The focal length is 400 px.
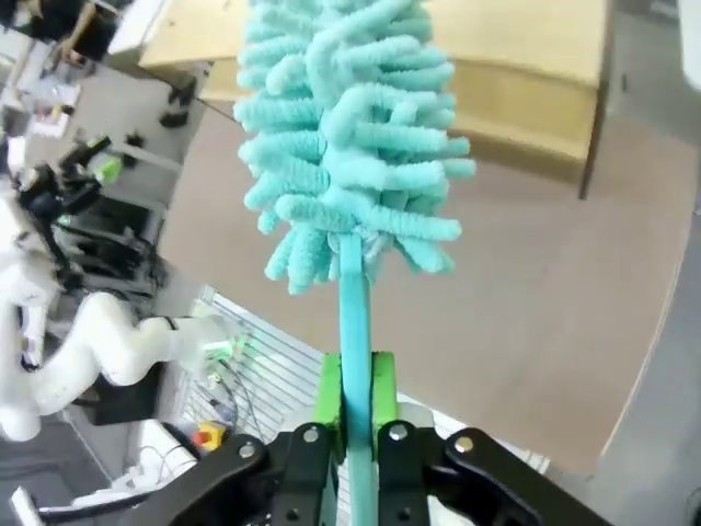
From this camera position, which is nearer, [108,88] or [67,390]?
[67,390]

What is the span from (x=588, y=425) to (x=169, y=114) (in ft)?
10.00

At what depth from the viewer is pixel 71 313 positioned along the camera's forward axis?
2.14 metres

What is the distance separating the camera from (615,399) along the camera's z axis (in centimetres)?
50.7

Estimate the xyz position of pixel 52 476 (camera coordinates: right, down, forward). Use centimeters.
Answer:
(-286.9, 197.7, 264.4)

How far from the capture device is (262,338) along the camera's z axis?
103.6 centimetres

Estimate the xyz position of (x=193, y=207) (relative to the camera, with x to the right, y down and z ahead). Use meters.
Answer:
(-0.429, -0.171, 1.015)

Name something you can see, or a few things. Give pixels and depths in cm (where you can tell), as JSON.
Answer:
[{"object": "teal duster", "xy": [352, 143]}, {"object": "shelves", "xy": [527, 66], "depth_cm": 30.6}]

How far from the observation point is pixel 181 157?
248.2 centimetres

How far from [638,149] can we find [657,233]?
0.15 meters

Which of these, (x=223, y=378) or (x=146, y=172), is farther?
(x=146, y=172)

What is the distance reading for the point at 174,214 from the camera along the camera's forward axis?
3.460 ft

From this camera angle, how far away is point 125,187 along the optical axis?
285.1 cm

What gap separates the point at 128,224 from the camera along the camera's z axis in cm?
233.5

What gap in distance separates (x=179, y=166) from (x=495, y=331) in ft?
7.34

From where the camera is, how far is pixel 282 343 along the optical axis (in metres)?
1.00

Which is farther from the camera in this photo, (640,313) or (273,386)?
(273,386)

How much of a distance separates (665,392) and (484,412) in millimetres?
1018
